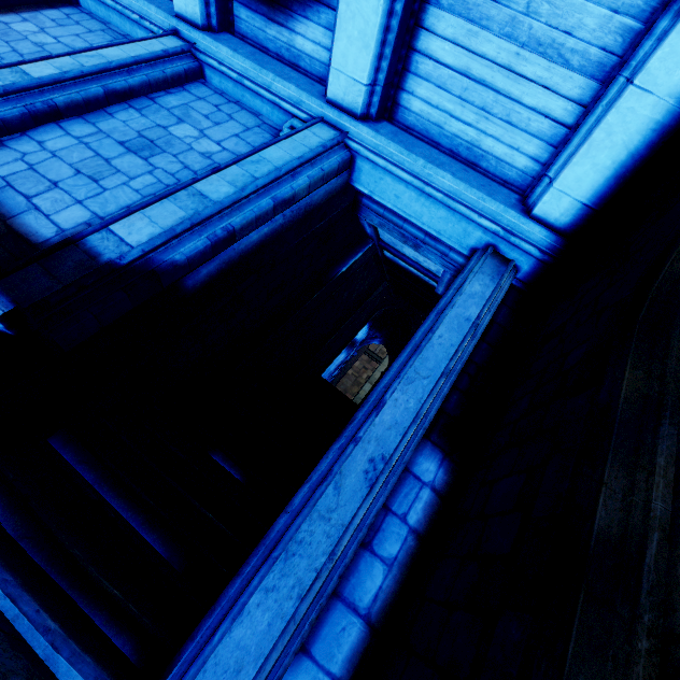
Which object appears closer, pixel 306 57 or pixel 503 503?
pixel 503 503

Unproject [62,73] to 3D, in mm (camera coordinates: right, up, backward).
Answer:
(-3555, 3418, -4426)

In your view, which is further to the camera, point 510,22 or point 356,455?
point 510,22

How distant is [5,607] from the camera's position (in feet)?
6.70

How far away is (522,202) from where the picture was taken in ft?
15.0

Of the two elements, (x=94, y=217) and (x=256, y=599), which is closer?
(x=256, y=599)

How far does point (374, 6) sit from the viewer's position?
395cm

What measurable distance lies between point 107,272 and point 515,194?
4.93 m

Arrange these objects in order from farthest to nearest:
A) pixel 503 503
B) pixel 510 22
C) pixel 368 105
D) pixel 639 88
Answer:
pixel 368 105 → pixel 510 22 → pixel 639 88 → pixel 503 503

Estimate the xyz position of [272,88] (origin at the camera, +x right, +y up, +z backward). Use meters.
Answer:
(-1.02, 3.83, -5.25)

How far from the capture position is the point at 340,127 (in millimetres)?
5011

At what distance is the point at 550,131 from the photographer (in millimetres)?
4151

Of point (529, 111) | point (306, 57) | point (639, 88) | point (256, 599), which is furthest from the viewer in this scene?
point (306, 57)

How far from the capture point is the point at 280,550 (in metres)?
2.42

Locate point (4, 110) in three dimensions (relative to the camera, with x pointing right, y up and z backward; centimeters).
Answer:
(-398, 273, -410)

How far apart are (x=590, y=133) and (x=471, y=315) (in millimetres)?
2234

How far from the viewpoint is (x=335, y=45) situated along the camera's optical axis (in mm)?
4466

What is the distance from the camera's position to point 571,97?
12.6 ft

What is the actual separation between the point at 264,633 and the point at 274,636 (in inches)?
2.8

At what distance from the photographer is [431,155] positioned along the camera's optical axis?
4.79 m

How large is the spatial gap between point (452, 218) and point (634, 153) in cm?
194

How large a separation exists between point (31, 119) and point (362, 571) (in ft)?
20.7

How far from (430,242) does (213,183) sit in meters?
3.38
